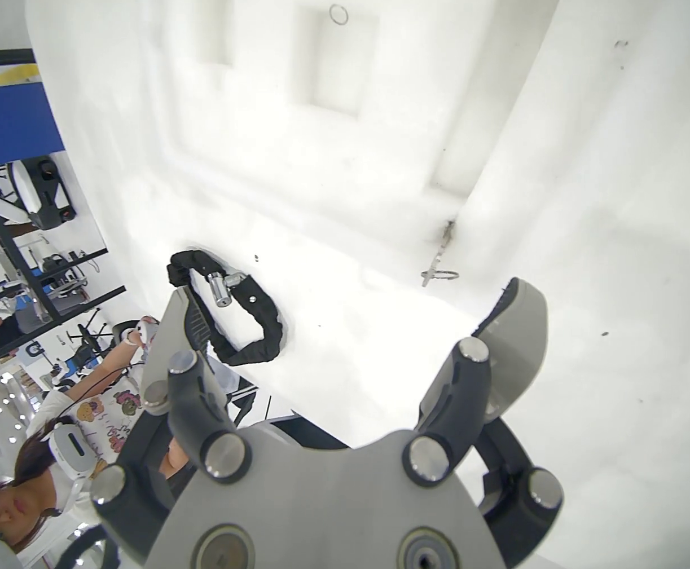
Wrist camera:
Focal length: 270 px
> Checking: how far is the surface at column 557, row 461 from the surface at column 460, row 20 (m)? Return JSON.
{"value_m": 0.336}
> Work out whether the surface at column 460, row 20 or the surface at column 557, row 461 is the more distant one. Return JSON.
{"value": "surface at column 557, row 461"}
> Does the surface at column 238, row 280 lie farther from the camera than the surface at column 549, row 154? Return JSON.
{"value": true}
